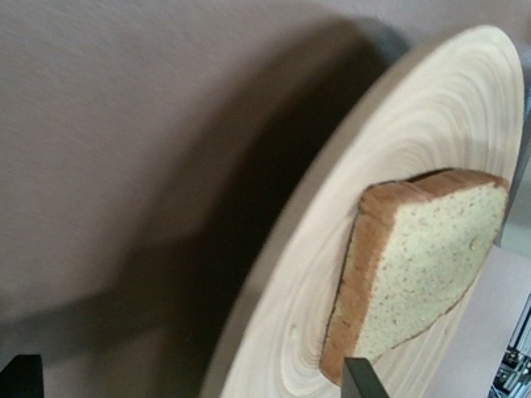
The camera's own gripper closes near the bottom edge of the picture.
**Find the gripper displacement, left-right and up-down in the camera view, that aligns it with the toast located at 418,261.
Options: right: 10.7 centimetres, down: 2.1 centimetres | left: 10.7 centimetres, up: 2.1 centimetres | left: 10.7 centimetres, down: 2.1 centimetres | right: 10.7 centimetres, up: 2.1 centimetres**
right: 10.7 centimetres, up: 2.1 centimetres

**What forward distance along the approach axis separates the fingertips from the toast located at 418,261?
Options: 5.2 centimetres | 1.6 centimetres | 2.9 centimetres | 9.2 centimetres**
9.2 centimetres

